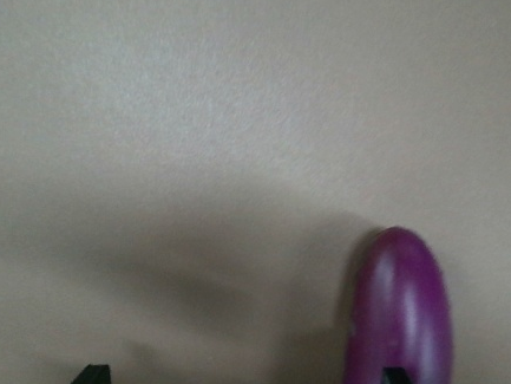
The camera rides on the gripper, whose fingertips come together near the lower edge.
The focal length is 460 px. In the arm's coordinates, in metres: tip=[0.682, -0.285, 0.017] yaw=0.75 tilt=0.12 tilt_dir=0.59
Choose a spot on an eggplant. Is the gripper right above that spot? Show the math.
Eggplant: at (395, 352)
Going straight down, the gripper lands at: (244, 348)
Gap right in the picture: about 0.053 m
Gap up in the picture: about 0.008 m
Picture right, in the arm's axes = (cos(yaw), sin(yaw)) = (cos(0.75), sin(0.75)) = (0.732, 0.682)
Picture up, in the arm's axes = (-sin(yaw), cos(yaw)) = (-0.682, 0.732)
Move = gap right * picture right + gap up * picture up = 0.053 * (0.732, 0.682) + 0.008 * (-0.682, 0.732) = (0.033, 0.042) m
Goal = tip + move = (0.682, -0.285) + (0.033, 0.042) = (0.715, -0.243) m
Length of the move = sqrt(0.033^2 + 0.042^2) = 0.053 m
Lined up (within 0.02 m)? 0.053 >= 0.02, so no
